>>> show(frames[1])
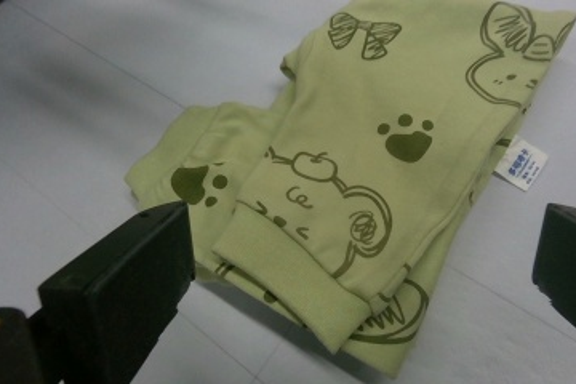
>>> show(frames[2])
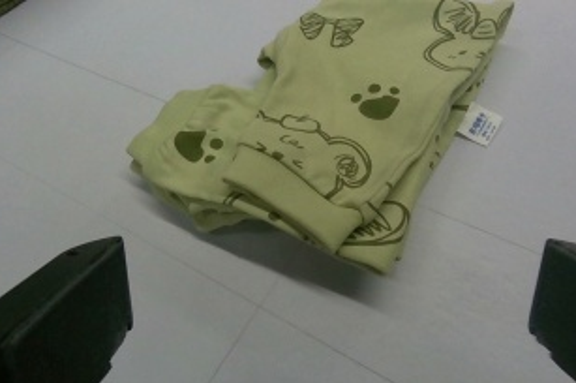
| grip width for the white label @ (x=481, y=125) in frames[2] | 2 cm |
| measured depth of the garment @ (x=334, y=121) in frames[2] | 23 cm |
